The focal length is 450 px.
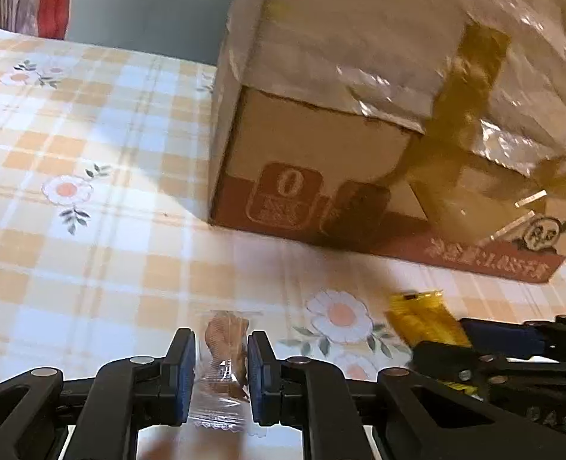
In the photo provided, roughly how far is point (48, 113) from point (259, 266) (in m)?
0.20

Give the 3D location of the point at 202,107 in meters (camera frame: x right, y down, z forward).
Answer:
(-0.068, -0.106, 0.373)

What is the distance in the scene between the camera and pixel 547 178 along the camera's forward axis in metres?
0.25

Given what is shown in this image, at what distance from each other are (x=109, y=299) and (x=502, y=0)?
0.24 meters

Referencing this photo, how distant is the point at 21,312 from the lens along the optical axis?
0.577ft

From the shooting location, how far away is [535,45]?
7.63 inches

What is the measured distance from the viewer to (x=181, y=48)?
4.475 feet

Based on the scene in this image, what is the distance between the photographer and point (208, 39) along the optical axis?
1430mm

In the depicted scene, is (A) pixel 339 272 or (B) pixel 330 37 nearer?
(B) pixel 330 37

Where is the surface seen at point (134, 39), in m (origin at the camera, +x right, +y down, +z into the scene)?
(-0.424, -0.571, 1.189)

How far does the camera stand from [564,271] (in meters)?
0.37

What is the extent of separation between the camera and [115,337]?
0.19m

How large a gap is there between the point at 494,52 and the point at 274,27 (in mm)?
113

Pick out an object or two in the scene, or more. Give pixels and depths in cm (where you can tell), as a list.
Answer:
- cardboard box [419,80]: 20.7 cm
- clear-wrapped brown snack [225,367]

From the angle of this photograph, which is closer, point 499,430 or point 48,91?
point 499,430

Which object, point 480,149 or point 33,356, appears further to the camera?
point 480,149

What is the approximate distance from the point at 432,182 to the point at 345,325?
0.302 ft

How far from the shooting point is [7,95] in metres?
0.30
